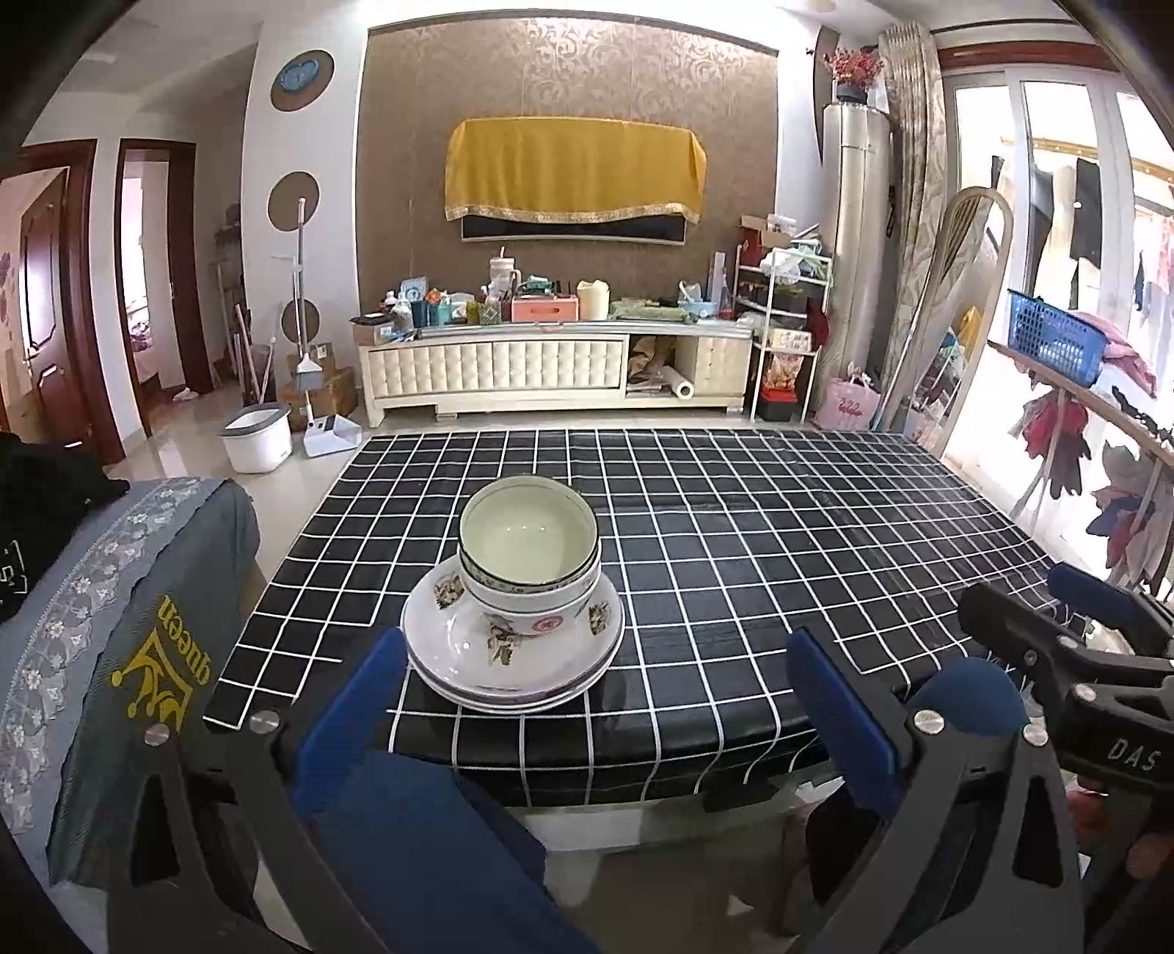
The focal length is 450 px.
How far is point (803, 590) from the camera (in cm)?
44.7
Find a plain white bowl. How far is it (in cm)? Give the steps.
Position in the image: (527, 531)
Edges: (458, 532), (598, 532)
Span in the image = 598 − 458 = 140 px
Physical span ≈ 10.2 cm
Distance = focal length × physical span / span in the image = 450 × 10.2 / 140 = 32.8 cm
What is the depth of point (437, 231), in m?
1.747
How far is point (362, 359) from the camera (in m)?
1.663
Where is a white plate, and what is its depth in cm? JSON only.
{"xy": [454, 641], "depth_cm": 36.0}
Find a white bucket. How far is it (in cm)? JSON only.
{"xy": [258, 442], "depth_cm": 136.5}
